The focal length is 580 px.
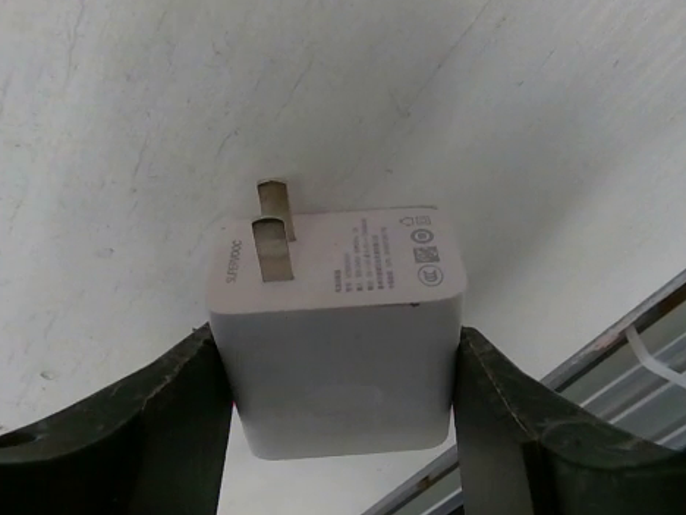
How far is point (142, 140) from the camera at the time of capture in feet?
0.404

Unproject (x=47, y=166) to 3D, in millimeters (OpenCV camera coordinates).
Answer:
(-63, -19, 126)

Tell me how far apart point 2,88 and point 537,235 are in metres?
0.122

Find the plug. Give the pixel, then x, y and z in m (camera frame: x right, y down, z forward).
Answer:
(334,327), at (-0.002, 0.014, 0.117)

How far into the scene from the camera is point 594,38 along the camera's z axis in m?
0.112

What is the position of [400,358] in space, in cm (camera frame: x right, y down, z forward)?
(1.3, 2.2, 12.3)

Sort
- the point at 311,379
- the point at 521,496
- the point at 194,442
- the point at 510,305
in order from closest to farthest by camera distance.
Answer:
1. the point at 521,496
2. the point at 194,442
3. the point at 311,379
4. the point at 510,305

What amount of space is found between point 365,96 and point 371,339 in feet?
0.164

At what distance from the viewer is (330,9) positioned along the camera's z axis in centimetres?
10.7

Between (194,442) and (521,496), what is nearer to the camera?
(521,496)

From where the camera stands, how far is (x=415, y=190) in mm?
134

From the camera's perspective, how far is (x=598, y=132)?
12.6 centimetres

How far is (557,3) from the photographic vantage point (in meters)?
0.107

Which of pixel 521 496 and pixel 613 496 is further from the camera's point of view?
pixel 521 496

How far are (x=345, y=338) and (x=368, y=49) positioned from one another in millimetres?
57

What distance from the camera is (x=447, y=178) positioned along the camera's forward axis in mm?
132

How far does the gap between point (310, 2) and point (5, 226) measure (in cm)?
8.8

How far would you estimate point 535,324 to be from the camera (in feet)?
0.544
